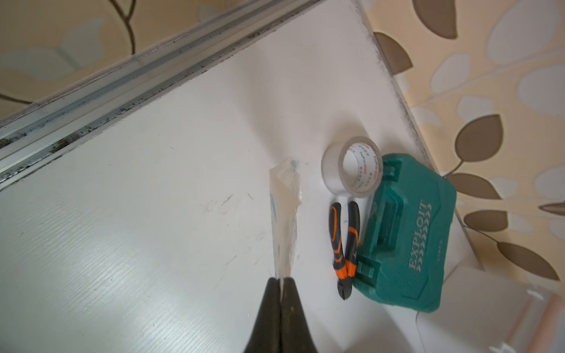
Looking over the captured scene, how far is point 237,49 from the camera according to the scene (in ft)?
0.969

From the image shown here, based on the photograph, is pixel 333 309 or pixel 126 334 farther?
pixel 333 309

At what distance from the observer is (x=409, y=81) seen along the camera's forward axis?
0.434m

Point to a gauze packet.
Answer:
[284,214]

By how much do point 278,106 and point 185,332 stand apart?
0.322 meters

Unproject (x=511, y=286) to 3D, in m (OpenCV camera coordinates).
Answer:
(0.468, 0.212, 0.399)

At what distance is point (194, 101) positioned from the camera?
266mm

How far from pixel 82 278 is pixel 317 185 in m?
0.319

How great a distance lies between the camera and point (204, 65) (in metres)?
0.279

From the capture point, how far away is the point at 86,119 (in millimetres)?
236

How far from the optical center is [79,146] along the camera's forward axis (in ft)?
0.718

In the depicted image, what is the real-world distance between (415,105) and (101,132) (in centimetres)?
57.2

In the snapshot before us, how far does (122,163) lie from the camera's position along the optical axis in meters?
0.232

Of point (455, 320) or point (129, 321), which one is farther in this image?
point (455, 320)

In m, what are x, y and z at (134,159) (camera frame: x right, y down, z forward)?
(-0.177, -0.018, 0.237)

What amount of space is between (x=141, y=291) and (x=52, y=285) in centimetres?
8.1

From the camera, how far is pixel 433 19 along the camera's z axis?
0.351 meters

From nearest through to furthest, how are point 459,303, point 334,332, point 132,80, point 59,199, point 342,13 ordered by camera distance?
1. point 59,199
2. point 132,80
3. point 334,332
4. point 342,13
5. point 459,303

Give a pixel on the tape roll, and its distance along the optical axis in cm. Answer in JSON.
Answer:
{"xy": [352, 166], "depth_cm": 37.1}
